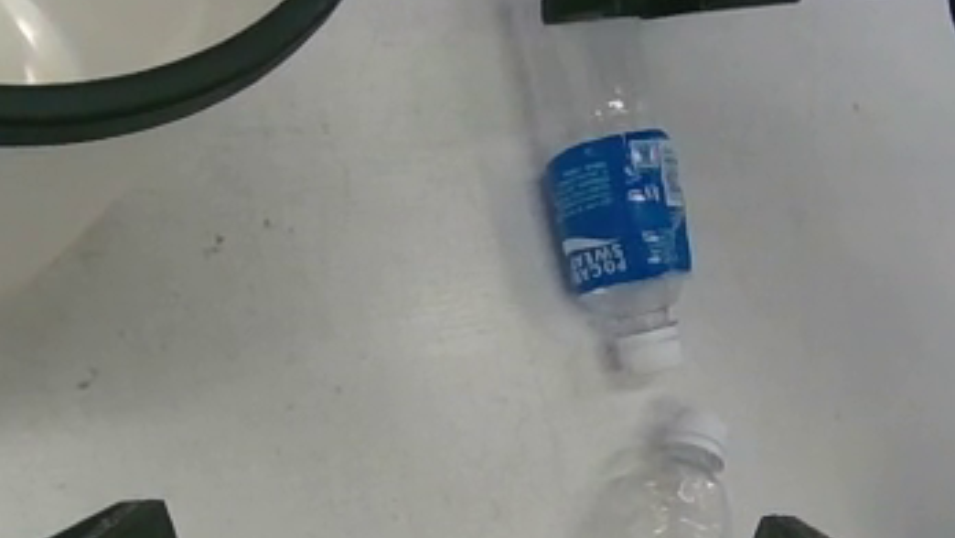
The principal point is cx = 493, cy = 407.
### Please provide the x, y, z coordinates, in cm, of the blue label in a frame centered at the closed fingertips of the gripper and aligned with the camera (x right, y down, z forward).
[6.1, -12.1, 36.1]

